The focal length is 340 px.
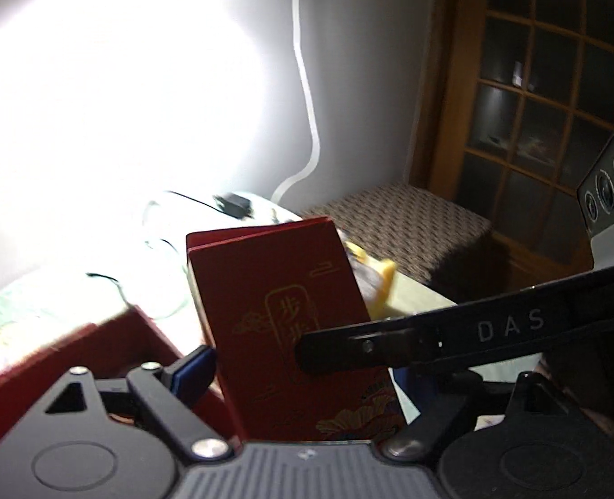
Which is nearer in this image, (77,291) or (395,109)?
(77,291)

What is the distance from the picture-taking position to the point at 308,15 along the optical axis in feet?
2.583

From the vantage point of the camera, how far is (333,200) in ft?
3.951

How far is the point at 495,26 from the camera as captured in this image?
110.7 centimetres

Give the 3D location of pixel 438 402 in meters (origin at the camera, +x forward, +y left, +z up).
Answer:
(0.077, -0.035, -0.040)

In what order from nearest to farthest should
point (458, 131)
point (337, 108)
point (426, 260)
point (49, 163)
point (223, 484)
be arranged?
point (223, 484), point (49, 163), point (426, 260), point (337, 108), point (458, 131)

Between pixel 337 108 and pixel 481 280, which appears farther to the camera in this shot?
pixel 481 280

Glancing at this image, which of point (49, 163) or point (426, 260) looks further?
point (426, 260)

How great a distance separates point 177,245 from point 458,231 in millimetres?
900

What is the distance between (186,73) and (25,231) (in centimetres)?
47.8

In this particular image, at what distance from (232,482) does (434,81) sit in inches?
63.67

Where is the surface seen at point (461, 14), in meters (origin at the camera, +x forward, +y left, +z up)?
(1.183, -0.724, 1.139)

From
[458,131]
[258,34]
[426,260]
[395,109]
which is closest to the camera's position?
[258,34]

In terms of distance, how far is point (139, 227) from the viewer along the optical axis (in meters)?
0.701

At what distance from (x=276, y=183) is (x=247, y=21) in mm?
479

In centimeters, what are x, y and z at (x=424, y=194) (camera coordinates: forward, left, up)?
(133.1, -48.8, 23.3)

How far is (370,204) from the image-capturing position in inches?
46.98

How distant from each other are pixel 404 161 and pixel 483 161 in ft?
1.254

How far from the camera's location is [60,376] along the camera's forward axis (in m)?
0.255

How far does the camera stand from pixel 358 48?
0.981m

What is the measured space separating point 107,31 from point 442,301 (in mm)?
811

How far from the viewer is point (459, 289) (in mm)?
1131

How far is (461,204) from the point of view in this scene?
1518 millimetres
